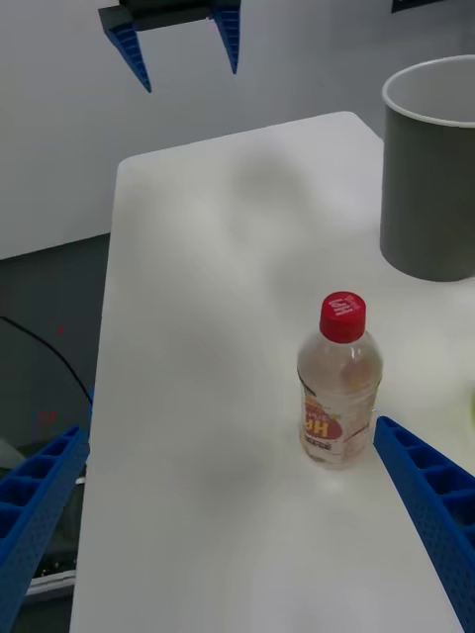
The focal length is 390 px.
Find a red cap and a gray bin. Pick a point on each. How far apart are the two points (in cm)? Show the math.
Red cap: at (340, 317), depth ≈ 26.0 cm
Gray bin: at (427, 216), depth ≈ 48.3 cm
Offset across the image ≈ 21.4 cm
Depth offset = 48.3 - 26.0 = 22.3 cm
Distance = √(offset across the image² + depth offset²) = √(21.4² + 22.3²) = 30.9 cm
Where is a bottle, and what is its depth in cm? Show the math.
Position in the image: (340, 374)
Edges: (300, 379), (380, 379)
Size in pixels = 380 - 300 = 80 px
Actual size ≈ 6.1 cm
Depth = focal length × actual size / size in pixels = 390 × 6.1 / 80 = 29.7 cm
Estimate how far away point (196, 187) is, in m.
0.828
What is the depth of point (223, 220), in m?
0.731
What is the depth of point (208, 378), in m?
0.496
